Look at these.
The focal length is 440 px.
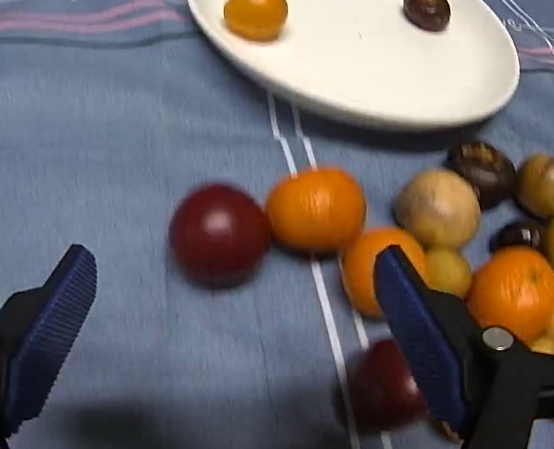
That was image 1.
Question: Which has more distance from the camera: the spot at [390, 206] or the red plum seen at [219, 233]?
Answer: I'd go with the spot at [390, 206].

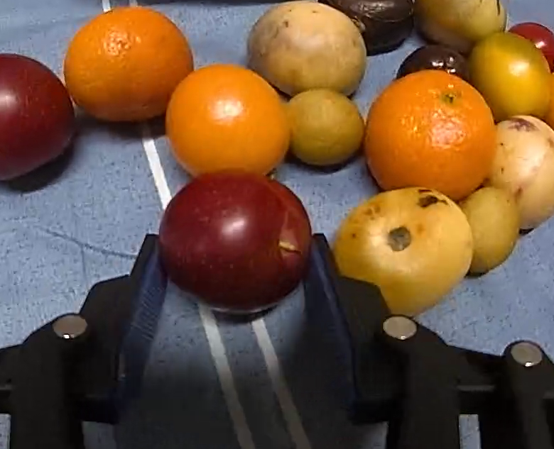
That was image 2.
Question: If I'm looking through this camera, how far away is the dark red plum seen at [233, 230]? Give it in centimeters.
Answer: That's 9.9 cm.

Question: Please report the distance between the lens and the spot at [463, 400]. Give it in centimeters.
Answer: Its depth is about 7.5 cm.

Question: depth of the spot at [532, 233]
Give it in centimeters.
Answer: About 14.8 cm.

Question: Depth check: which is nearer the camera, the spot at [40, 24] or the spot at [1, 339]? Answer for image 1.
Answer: The spot at [1, 339], I think.

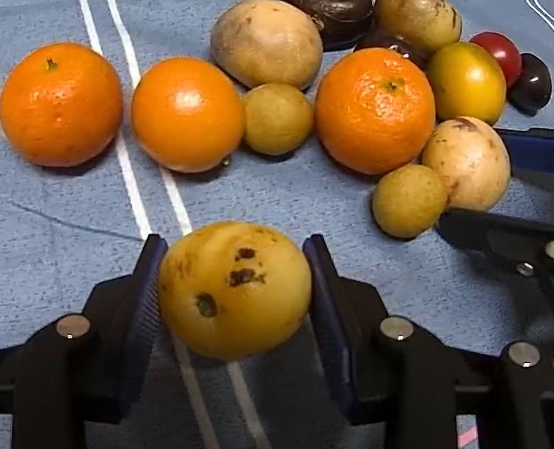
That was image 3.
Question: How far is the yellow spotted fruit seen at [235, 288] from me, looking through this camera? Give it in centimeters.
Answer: 9.6 cm or so.

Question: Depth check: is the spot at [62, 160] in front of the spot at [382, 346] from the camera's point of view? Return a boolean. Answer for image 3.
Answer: False

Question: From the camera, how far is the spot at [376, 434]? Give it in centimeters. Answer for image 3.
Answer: The depth is 12.1 cm.

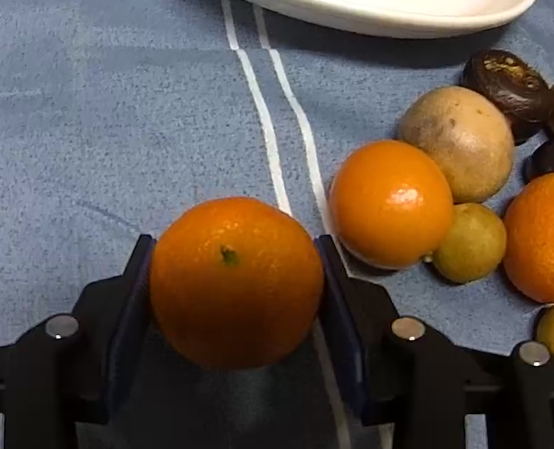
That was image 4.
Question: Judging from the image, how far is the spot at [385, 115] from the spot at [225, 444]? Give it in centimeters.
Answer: Straight line: 13.2 cm.

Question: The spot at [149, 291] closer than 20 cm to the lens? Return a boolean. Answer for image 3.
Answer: True

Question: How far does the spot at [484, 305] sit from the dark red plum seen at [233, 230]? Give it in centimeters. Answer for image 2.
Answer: Straight line: 9.0 cm.

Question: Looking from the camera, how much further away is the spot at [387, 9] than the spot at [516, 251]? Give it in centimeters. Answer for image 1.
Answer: About 14.4 cm further away.

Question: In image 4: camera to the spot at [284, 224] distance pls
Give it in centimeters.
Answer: 10.5 cm or so.

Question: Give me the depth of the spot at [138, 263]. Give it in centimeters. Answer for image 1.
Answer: The depth is 18.7 cm.

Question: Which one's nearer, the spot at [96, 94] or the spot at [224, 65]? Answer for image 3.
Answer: the spot at [96, 94]

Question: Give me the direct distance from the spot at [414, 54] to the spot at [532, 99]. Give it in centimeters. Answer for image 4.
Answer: 5.8 cm or so.

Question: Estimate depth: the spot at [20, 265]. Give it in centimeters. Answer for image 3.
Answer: It's about 12.4 cm away.

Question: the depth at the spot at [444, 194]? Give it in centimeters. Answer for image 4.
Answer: 12.3 cm from the camera.

